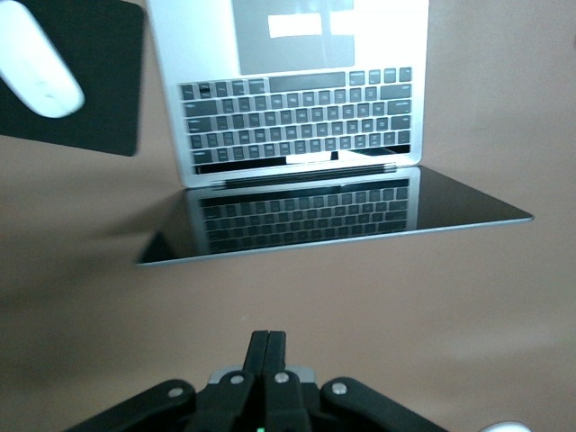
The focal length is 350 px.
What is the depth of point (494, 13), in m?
0.405
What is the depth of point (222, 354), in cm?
52.2
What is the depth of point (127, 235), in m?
0.444
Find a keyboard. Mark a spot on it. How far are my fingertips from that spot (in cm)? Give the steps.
Where the fingertips would meet: at (268, 351), depth ~ 16.4 cm
Keyboard: at (238, 121), depth ~ 40.7 cm
Forward = object depth - fingertip depth = 40.7 - 16.4 = 24.3 cm
Right of the fingertips ~ -5.0 cm
Down from the fingertips ~ -17.8 cm
Distance = sqrt(forward**2 + right**2 + down**2) = sqrt(24.3**2 + (-5.0)**2 + (-17.8)**2) = 30.5 cm
